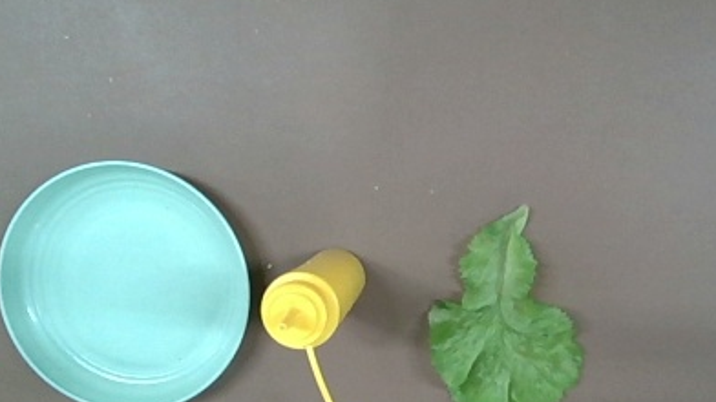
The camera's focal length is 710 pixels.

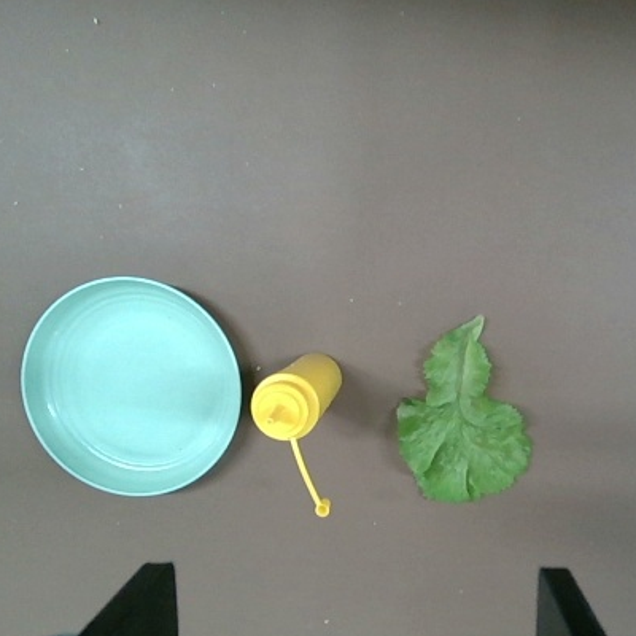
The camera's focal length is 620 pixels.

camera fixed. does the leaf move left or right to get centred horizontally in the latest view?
left
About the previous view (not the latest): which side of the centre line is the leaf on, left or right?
right
